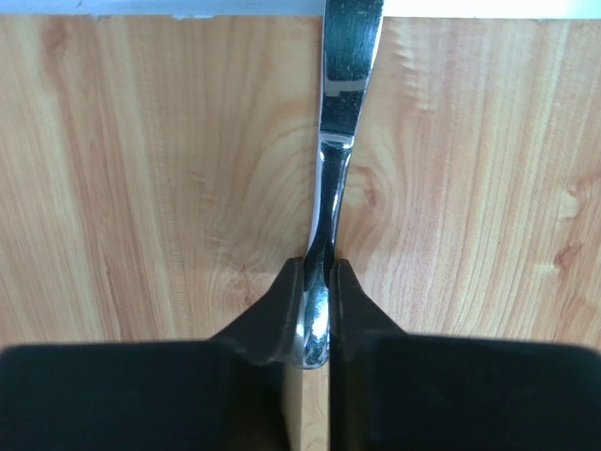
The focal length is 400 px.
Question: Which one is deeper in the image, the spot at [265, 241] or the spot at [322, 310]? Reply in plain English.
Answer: the spot at [265, 241]

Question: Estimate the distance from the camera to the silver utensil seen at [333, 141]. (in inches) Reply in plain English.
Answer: It's roughly 5.0 in from the lens.

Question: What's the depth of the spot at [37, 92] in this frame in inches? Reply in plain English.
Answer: Roughly 5.1 in.

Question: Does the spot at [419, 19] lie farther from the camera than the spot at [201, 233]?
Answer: Nope.

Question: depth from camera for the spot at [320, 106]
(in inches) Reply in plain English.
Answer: Somewhere near 4.8 in.

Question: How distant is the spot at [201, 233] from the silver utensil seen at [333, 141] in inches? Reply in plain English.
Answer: Around 2.3 in.

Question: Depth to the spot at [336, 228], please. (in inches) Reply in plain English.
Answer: 5.5 in from the camera.

